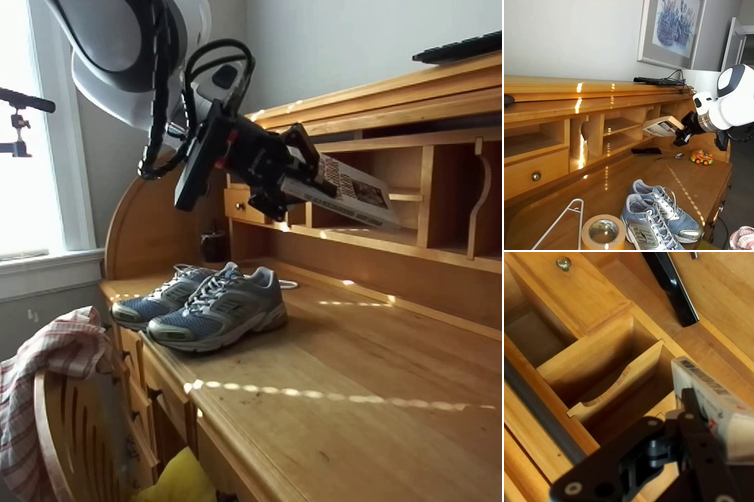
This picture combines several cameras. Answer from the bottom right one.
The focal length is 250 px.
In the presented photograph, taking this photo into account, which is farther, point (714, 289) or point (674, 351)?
point (714, 289)

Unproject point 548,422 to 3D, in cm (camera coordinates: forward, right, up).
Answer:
(30.3, -9.0, -5.2)

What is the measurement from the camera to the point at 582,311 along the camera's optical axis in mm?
373

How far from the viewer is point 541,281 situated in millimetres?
392

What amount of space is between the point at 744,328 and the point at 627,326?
21.6 centimetres

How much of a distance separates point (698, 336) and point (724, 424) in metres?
0.462

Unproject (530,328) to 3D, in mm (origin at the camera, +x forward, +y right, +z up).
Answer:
(548, -197, 99)

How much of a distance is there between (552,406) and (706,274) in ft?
1.105

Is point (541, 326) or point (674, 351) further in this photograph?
point (541, 326)

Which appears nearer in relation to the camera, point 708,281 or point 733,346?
point 708,281

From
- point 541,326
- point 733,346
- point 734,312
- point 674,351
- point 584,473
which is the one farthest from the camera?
point 541,326

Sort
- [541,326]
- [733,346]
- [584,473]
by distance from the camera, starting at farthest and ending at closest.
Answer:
[541,326], [733,346], [584,473]

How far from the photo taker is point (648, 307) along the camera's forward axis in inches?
22.71

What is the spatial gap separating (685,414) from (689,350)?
43.1 centimetres

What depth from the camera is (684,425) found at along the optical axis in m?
0.114

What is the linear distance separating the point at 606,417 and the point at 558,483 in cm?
38.4

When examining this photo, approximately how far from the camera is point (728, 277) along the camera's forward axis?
1.333 ft

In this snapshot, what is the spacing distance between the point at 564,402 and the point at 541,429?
0.186 meters

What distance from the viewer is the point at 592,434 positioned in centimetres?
46.1

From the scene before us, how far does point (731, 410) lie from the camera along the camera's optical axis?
10.9cm

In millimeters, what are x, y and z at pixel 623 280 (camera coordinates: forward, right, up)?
(604, -11, 226)

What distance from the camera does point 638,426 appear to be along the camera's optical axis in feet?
0.382

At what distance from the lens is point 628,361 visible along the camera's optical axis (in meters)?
0.520
